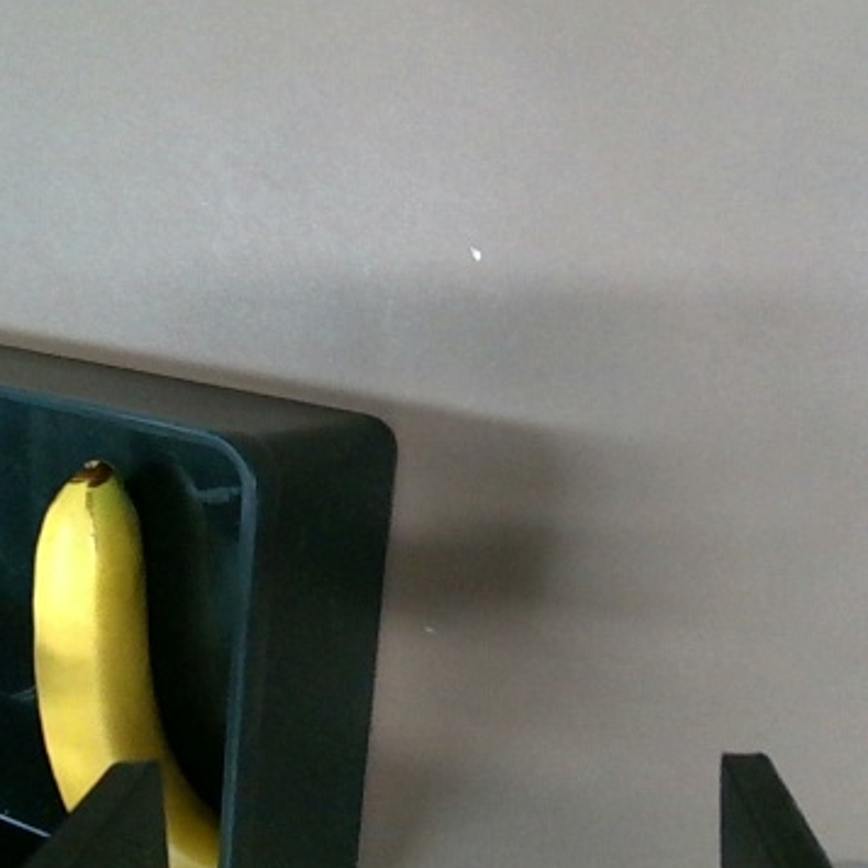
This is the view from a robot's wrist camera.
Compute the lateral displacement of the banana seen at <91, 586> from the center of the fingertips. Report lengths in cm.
14.4 centimeters left

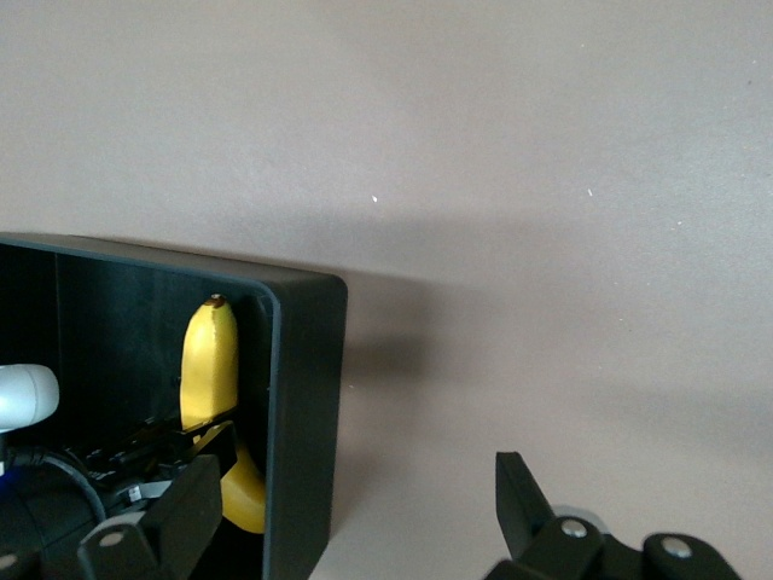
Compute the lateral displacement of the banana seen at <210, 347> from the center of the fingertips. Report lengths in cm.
11.4 centimeters left

